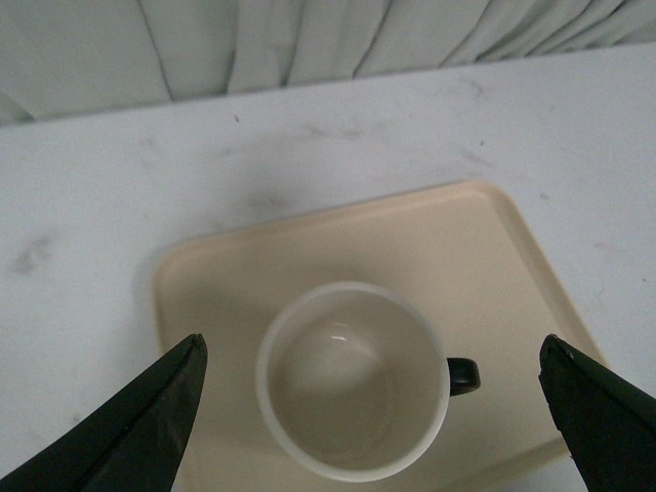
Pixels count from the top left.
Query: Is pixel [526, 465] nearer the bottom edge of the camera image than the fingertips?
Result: Yes.
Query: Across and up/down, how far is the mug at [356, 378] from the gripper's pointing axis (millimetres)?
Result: Go 10 millimetres right and 141 millimetres down.
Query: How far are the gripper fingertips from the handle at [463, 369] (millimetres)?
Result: 140 millimetres away.
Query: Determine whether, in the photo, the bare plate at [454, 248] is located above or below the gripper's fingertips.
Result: The bare plate at [454, 248] appears above the gripper's fingertips in the photo.
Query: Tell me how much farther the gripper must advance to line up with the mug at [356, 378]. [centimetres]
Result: Estimated 11.7 centimetres.
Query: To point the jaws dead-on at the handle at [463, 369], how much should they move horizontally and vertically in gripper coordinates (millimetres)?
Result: Move 64 millimetres right and 95 millimetres down.
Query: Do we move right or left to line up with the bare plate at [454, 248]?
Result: Right.
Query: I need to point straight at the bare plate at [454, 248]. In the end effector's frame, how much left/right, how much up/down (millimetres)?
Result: Go 95 millimetres right and 95 millimetres down.
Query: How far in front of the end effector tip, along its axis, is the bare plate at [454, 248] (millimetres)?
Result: Approximately 213 millimetres.
